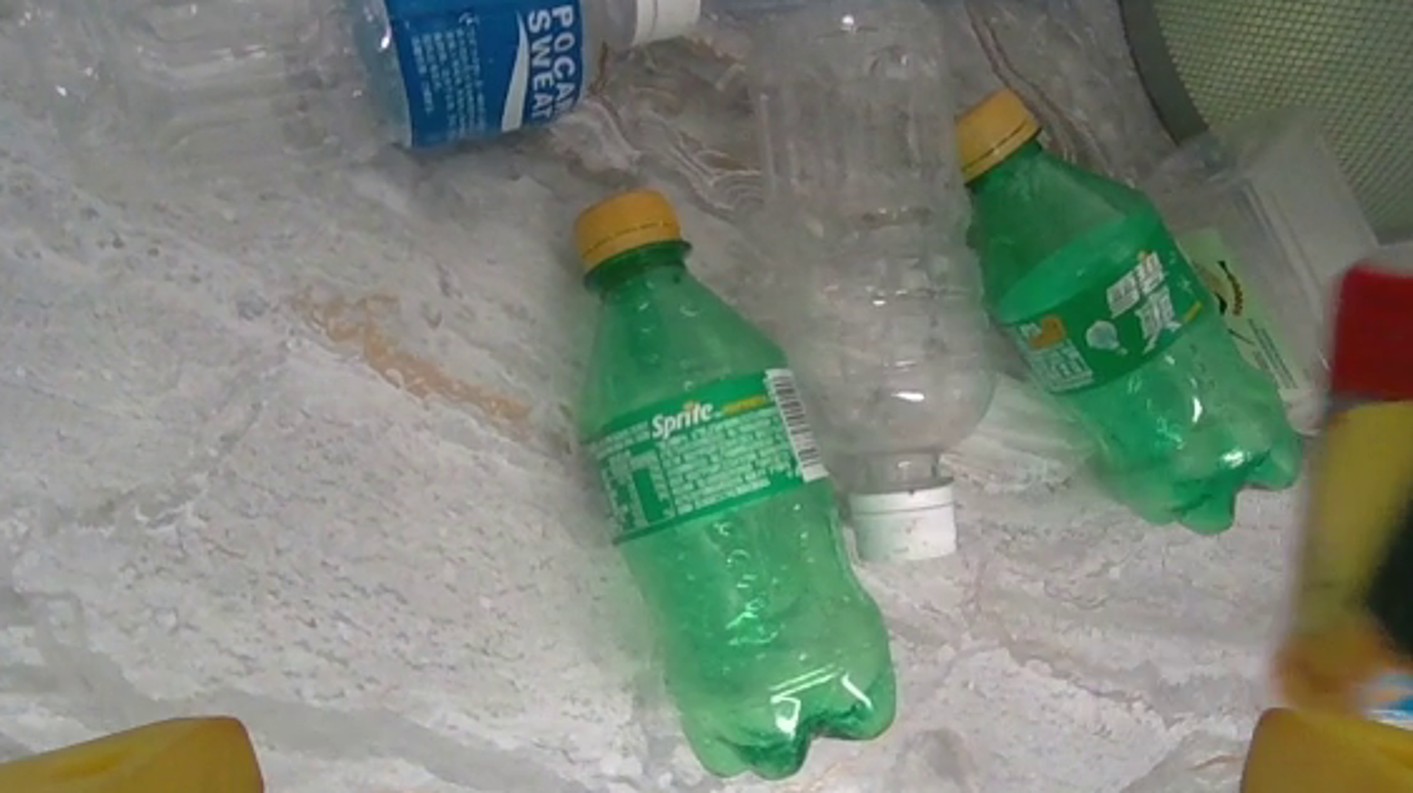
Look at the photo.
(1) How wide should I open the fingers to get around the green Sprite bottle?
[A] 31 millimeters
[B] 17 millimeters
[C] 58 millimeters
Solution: C
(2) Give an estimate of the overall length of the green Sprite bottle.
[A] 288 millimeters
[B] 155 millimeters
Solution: B
